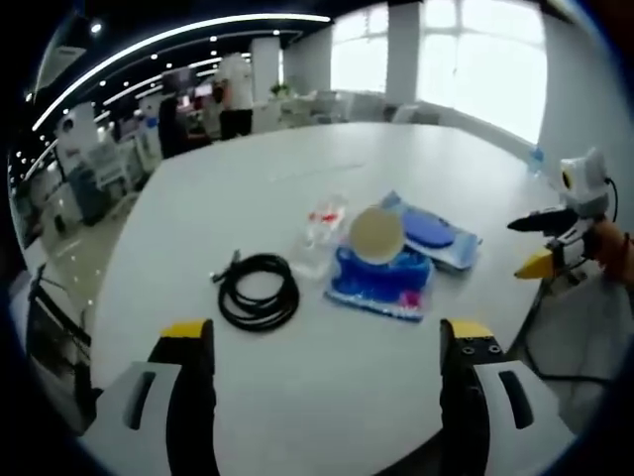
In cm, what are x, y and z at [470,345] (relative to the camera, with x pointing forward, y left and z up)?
(6.6, -6.3, -4.9)

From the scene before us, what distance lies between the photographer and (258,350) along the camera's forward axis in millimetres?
202

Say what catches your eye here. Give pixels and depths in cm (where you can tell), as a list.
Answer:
- large white worktop (297, 377): 18.1 cm
- coiled black cable (258, 294)
- paper cup (376, 234): 26.4 cm
- blue packet (381, 283): 25.8 cm

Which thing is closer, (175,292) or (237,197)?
(175,292)

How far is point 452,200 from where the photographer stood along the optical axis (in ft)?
1.51

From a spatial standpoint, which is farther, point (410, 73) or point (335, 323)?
point (410, 73)

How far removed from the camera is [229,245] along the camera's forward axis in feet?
1.09

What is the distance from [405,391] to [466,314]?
0.14 m

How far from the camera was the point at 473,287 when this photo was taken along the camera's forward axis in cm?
26.2

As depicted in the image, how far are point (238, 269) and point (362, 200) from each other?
0.947ft

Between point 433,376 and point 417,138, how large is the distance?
3.598ft

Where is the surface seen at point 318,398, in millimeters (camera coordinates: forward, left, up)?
(163, 7, -166)

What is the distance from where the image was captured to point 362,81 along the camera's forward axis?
298.7 cm

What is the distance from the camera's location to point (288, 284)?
0.858 ft

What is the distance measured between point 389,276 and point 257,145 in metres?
0.78

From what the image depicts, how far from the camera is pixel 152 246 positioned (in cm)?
32.3

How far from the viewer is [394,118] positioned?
125.5 cm

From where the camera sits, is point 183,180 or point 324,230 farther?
point 183,180
